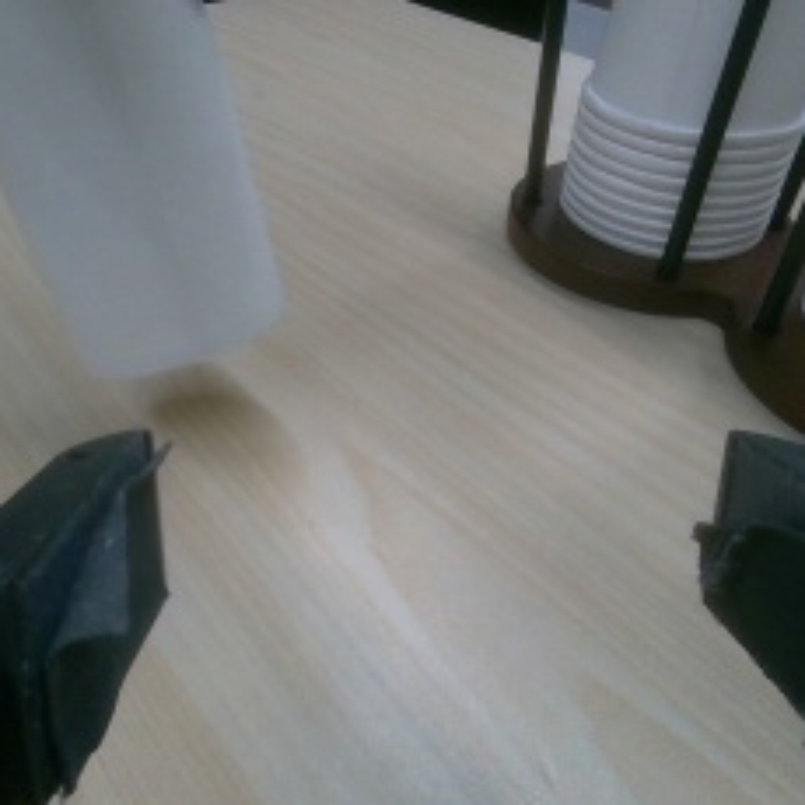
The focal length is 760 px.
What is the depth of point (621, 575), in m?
0.18
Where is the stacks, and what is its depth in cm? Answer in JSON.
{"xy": [677, 141], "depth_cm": 23.6}
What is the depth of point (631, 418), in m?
0.22
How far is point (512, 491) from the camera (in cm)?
19.5
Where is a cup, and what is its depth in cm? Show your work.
Location: (124, 194)
Opposite edges: (8, 205), (233, 108)
Apparent size = √((233 - 8)² + (205 - 108)²) = 245 px
Real size ≈ 5.2 cm
Depth = focal length · real size / apparent size = 760 · 5.2 / 245 = 16.1 cm
